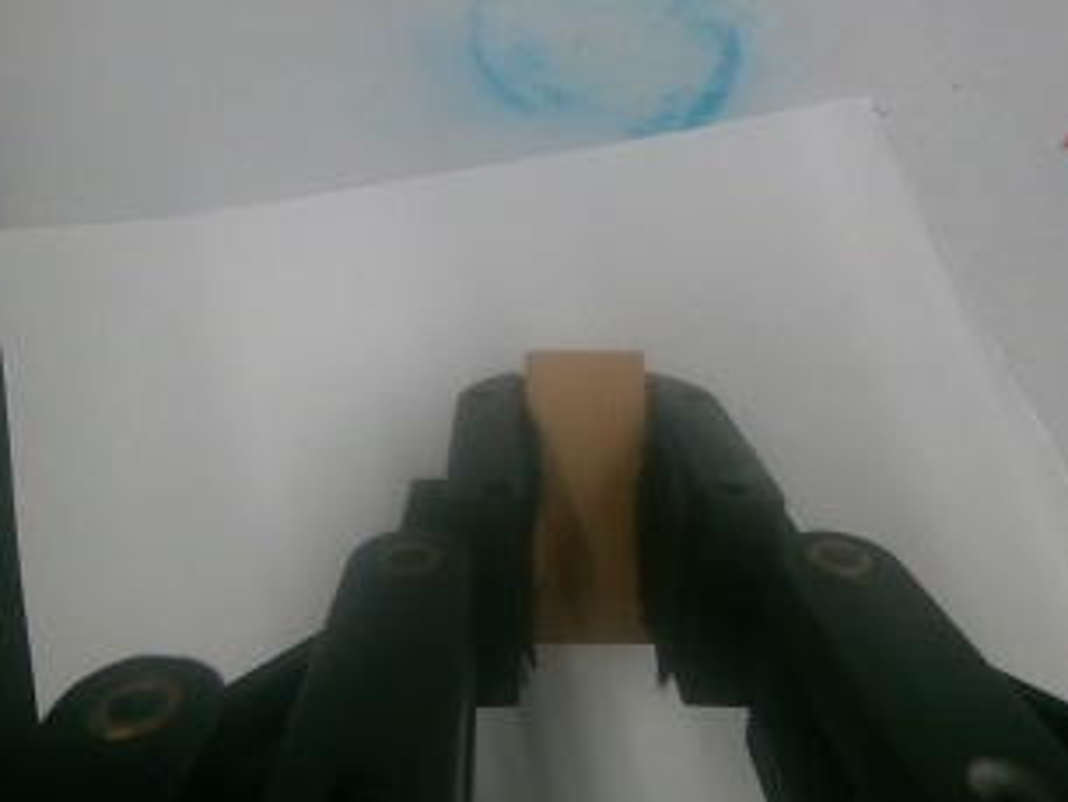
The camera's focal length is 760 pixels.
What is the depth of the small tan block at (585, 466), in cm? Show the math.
True span ≈ 3.6 cm
Edge pixels: (584, 351), (588, 641)
Apparent span = √((588 - 584)² + (641 - 351)²) = 290 px
Depth = focal length · true span / apparent span = 760 · 3.6 / 290 = 9.4 cm
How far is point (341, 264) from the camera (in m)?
0.122
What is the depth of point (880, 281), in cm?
12.7
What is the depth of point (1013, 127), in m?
0.136
